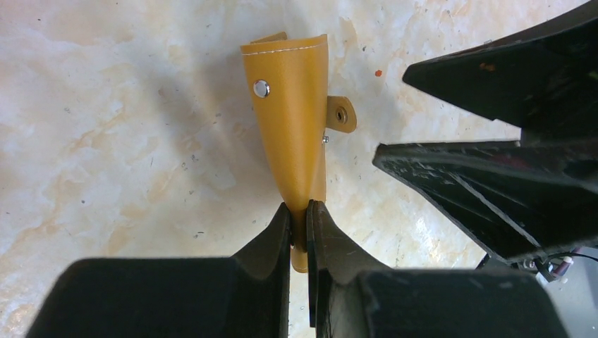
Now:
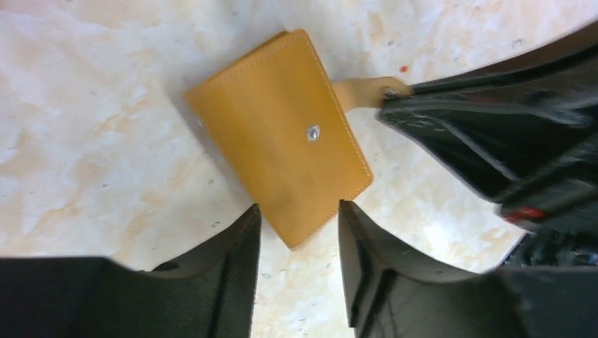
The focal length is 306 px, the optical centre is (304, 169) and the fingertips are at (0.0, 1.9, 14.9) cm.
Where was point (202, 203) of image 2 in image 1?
[183, 214]
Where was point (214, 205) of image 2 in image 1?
[196, 216]
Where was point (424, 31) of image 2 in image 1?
[397, 35]
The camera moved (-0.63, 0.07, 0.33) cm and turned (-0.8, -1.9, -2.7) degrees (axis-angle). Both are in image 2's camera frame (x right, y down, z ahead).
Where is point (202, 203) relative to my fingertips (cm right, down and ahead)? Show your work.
Match in image 1: (183, 214)
Lens distortion: small
Corrected for the turn = (183, 214) rotated by (0.8, 1.9, 2.7) degrees = (193, 204)
Parallax in x = 193 - 202 = -9 px, too small to triangulate
Depth by eye ≈ 17.1 cm
Right of the camera = (x - centre x) · depth / focal length = (202 - 304) · 17.1 / 306 = -5.7 cm
Down from the camera = (y - centre y) · depth / focal length = (203 - 169) · 17.1 / 306 = 1.9 cm
Offset = (right, down, depth) - fingertips = (-5.7, 1.9, 17.1) - (0.0, 1.9, 14.9) = (-5.7, 0.0, 2.2) cm
Between the fingers? no
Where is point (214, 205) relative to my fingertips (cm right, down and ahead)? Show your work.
Match in image 1: (196, 216)
Lens distortion: small
Corrected for the turn = (196, 216) rotated by (0.8, 1.9, 2.7) degrees = (206, 206)
Parallax in x = 206 - 214 = -8 px, too small to triangulate
Depth by eye ≈ 17.4 cm
Right of the camera = (x - centre x) · depth / focal length = (214 - 304) · 17.4 / 306 = -5.1 cm
Down from the camera = (y - centre y) · depth / focal length = (205 - 169) · 17.4 / 306 = 2.0 cm
Offset = (right, down, depth) - fingertips = (-5.1, 2.0, 17.4) - (0.0, 1.9, 14.9) = (-5.1, 0.1, 2.5) cm
Between the fingers? no
